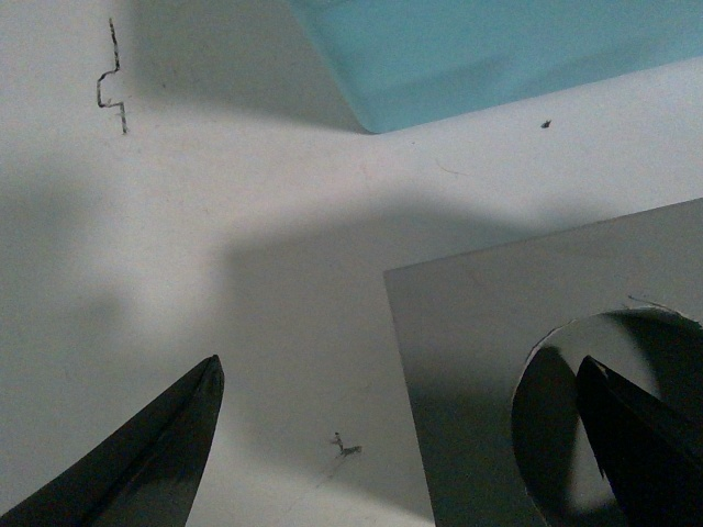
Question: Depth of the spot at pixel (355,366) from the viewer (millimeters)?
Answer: 181 millimeters.

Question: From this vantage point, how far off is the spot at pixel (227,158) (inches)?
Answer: 8.2 inches.

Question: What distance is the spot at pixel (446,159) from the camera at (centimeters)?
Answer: 18.8 centimeters.

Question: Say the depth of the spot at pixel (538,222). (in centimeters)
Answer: 17.6 centimeters.

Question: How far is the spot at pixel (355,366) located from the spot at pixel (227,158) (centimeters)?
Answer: 11.4 centimeters.

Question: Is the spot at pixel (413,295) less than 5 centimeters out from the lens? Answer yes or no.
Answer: No.

